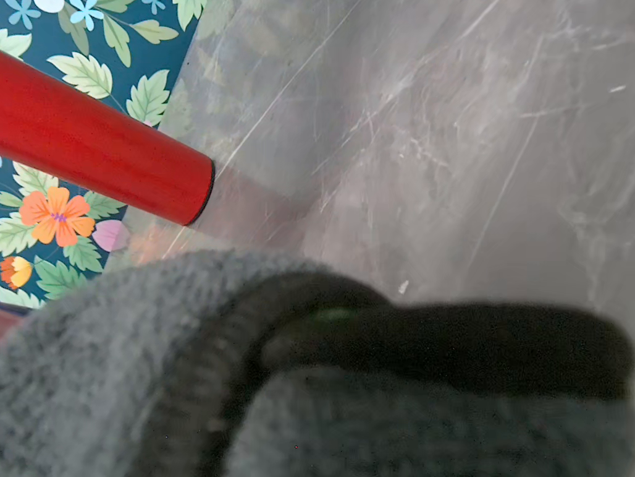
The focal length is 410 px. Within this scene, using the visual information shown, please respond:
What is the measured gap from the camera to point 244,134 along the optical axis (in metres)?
0.36

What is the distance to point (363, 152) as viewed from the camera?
22.9 cm

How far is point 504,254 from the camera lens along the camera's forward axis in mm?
153

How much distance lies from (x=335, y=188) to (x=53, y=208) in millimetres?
461

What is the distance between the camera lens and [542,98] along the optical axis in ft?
0.52

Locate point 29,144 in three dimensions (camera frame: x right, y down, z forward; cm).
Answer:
(-19.9, -6.1, 28.3)

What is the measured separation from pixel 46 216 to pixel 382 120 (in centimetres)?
49.4

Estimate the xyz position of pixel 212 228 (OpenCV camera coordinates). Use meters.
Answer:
(-0.088, -0.008, 0.345)

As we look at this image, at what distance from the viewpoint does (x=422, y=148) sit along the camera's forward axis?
0.20m

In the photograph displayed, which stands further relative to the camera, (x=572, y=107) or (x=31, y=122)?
(x=31, y=122)

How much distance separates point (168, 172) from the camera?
340 mm

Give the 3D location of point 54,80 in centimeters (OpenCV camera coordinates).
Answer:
(-19.1, -10.7, 29.7)

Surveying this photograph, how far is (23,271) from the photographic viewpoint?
20.87 inches

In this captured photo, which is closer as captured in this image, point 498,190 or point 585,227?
point 585,227

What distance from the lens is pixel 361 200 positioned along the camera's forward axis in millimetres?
219

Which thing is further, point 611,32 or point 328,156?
point 328,156

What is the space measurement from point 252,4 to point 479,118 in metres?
0.34

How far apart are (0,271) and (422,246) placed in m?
0.56

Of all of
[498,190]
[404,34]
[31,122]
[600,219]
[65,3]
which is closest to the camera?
[600,219]

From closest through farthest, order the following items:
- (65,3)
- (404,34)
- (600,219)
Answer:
1. (600,219)
2. (404,34)
3. (65,3)

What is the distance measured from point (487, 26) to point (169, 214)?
0.921 feet

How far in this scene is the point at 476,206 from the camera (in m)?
0.17

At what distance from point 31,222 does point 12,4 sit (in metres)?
0.24
